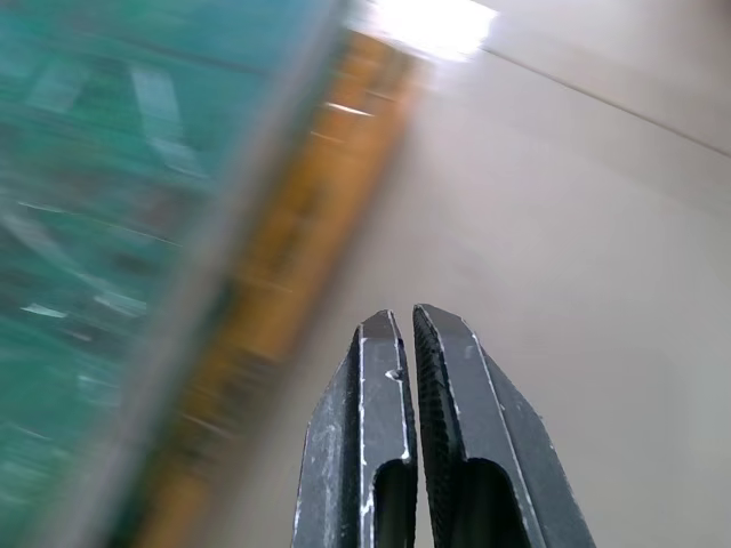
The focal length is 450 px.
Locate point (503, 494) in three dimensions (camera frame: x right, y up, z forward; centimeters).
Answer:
(1.8, -2.7, 5.5)

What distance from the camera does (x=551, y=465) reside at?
2.26 inches

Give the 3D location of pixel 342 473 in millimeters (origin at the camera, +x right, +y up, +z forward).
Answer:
(-2, -25, 56)

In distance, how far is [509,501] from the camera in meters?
0.05

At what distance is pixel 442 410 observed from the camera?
2.65 inches

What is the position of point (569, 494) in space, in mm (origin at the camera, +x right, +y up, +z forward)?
(25, -26, 53)

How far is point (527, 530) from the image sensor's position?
51mm

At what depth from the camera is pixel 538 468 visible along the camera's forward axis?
0.06 metres

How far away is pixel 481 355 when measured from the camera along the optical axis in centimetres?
7.5

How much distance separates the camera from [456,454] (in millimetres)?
61

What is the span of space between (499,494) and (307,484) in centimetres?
2.4

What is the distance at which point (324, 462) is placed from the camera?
0.06 m

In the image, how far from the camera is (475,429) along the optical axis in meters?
0.06
